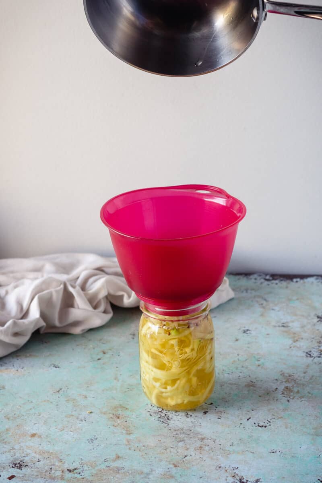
Which sits further from the lens, the funnel rim or the pink plastic funnel?
=> The funnel rim
How far apart, point to point, are the funnel rim seen at (178,187) and the glass mason jar seen at (177,356)? I need it in cm.
=> 20.0 cm
Please estimate how far the pink plastic funnel seen at (174,241) lies from the spot at (270,77). I need it in cm.
=> 38.2 cm
Find the distance between the glass mason jar and the camera. I need it in cm.
=> 82.9 cm
What depth does the camera see the spot at (270,77) at? I need it in cm.
=> 102.8 cm
